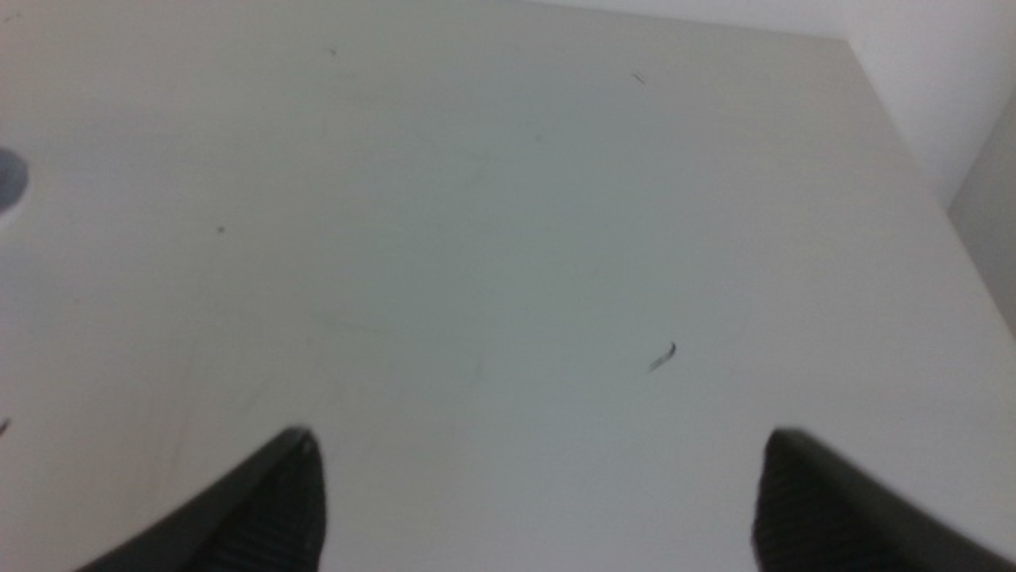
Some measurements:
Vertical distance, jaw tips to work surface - 0.112m
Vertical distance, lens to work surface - 0.214m
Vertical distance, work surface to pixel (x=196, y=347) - 0.000m
